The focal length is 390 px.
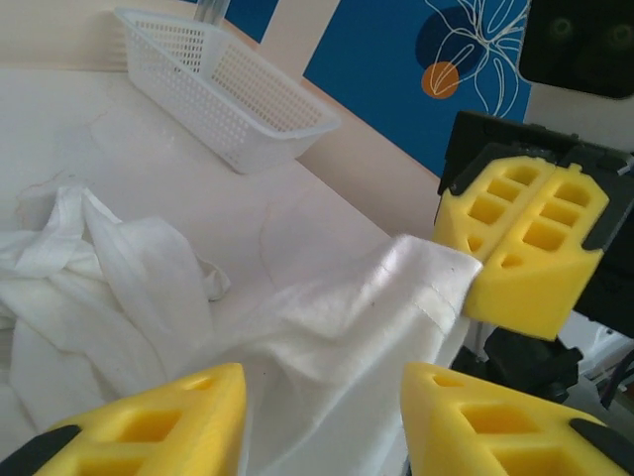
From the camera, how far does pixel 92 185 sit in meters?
0.45

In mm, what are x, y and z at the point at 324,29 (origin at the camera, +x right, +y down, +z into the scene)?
(13, -383, 713)

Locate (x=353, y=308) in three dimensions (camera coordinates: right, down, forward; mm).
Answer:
(10, 20, 108)

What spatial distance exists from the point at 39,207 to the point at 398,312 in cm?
41.7

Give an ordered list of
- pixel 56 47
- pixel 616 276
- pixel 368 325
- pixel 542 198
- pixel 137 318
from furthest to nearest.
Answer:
pixel 56 47
pixel 137 318
pixel 616 276
pixel 542 198
pixel 368 325

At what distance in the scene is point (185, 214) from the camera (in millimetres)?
488

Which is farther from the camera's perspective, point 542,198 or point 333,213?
point 333,213

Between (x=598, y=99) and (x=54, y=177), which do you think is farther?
(x=54, y=177)

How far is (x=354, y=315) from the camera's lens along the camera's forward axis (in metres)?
0.11

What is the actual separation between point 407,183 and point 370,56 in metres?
0.24

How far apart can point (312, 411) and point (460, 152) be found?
5.15 inches

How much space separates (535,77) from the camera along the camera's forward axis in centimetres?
15.1

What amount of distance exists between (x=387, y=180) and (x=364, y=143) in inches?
3.37

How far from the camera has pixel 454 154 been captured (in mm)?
180

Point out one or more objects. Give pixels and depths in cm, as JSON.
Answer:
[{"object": "basket", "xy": [223, 99], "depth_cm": 54.6}, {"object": "t-shirt", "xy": [298, 338], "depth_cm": 10.6}]

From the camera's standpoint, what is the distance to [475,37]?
614 millimetres

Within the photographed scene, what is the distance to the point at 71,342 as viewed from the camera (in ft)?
0.85

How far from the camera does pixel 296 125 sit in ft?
2.52
